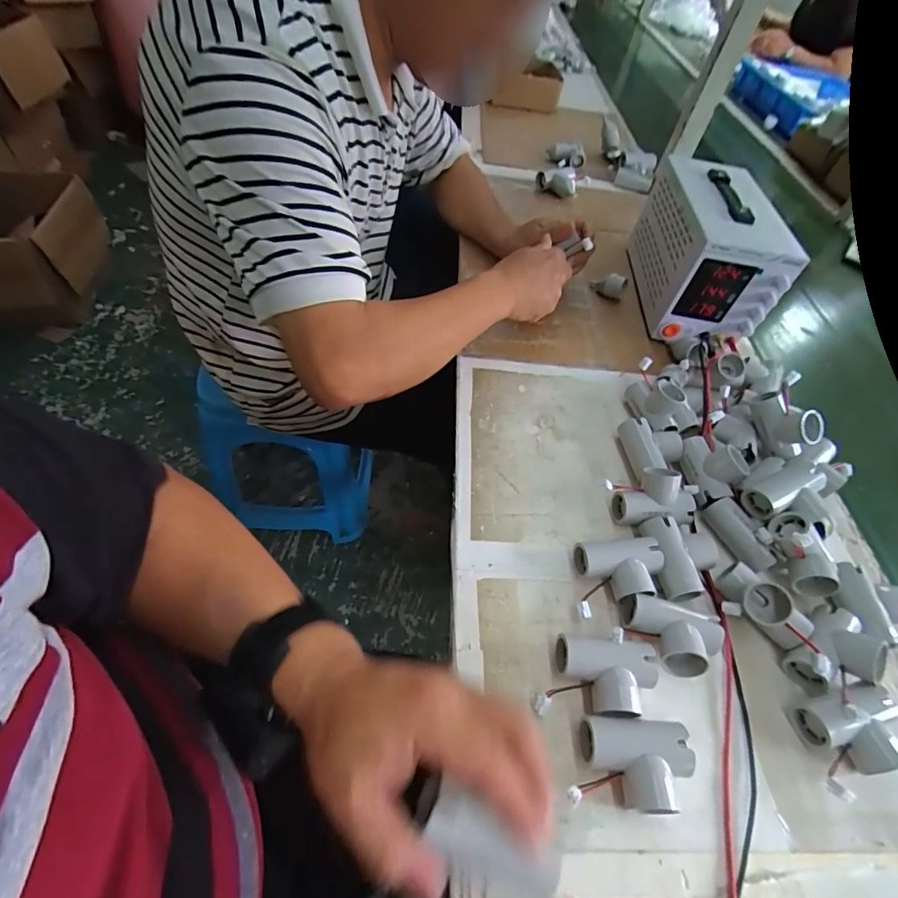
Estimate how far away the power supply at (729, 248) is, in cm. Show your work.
Edges: (671, 154), (671, 343)
Physical size ≈ 27.5 cm
Size in pixels = 343 - 154 = 189 px
Focal length ≈ 460 px
Distance = focal length × physical size / size in pixels = 460 × 27.5 / 189 = 66.9 cm
